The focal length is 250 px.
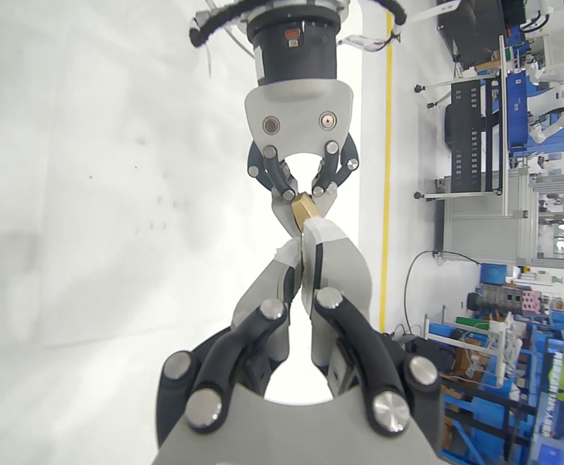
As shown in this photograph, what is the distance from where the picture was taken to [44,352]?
0.214 m

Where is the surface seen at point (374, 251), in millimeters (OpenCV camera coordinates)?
(730, 148, 1948)

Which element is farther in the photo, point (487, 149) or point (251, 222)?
point (487, 149)

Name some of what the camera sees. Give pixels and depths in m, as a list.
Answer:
- lock [300,206]: 0.185 m

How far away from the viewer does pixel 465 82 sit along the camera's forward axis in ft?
7.398

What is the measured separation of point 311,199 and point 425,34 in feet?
12.202

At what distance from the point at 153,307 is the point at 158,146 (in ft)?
0.587

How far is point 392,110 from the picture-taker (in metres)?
2.134

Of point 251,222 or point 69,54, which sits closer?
point 69,54

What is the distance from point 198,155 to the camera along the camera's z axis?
12.14 inches

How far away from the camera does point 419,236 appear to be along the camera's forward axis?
2585 mm

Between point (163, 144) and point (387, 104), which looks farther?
point (387, 104)

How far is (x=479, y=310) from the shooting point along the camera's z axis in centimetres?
408.0

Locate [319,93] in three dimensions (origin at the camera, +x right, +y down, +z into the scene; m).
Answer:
(0.024, -0.088, 0.160)

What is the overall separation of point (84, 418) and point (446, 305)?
157.83 inches

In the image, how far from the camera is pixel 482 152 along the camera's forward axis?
2202 millimetres

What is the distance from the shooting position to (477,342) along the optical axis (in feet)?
8.542

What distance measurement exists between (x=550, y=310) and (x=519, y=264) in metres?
3.509
